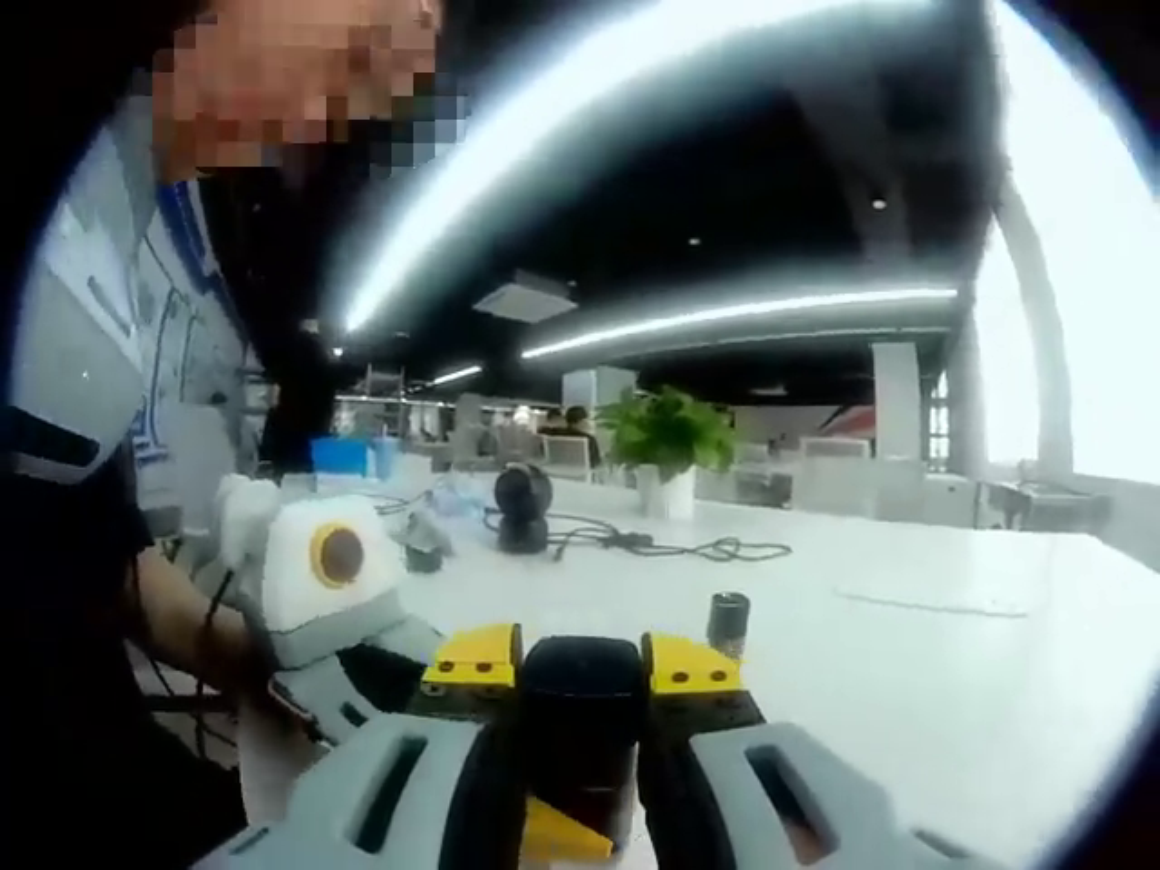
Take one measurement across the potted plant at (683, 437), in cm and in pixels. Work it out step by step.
Real span: about 24.8 cm
Endpoints: (633, 469), (724, 413)
Apparent span = sqrt((724 - 633)^2 + (469 - 413)^2) = 107 px
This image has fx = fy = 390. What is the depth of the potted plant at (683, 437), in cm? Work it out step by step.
Depth = focal length * real span / apparent span = 390 * 24.8 / 107 = 90.4 cm
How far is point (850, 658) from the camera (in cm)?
24.3
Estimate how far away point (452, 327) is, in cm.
460.1
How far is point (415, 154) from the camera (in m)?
1.70
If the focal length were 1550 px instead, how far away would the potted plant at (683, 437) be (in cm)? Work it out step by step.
Depth = focal length * real span / apparent span = 1550 * 24.8 / 107 = 359.3 cm
